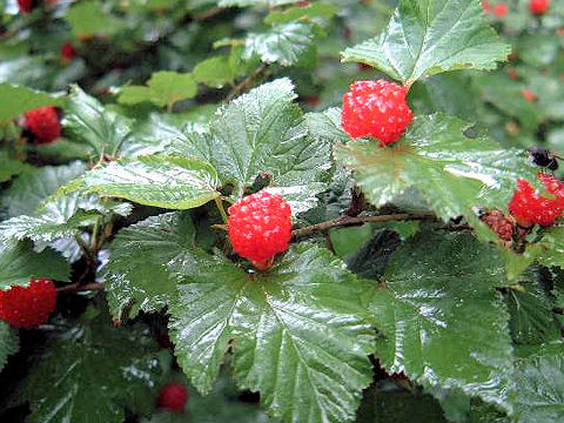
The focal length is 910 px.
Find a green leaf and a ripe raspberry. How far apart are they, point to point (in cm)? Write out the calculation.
Green leaf: at (440, 168), depth ≈ 19.7 cm
Ripe raspberry: at (260, 227), depth ≈ 19.9 cm
Difference across the image ≈ 4.1 cm
Depth difference = 19.9 - 19.7 = 0.2 cm
Total distance = √(difference across the image² + depth difference²) = √(4.1² + 0.2²) = 4.1 cm
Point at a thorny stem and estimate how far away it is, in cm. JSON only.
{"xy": [358, 221], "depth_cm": 22.0}
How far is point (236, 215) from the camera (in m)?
0.21
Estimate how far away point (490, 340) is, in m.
0.20
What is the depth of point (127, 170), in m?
0.21
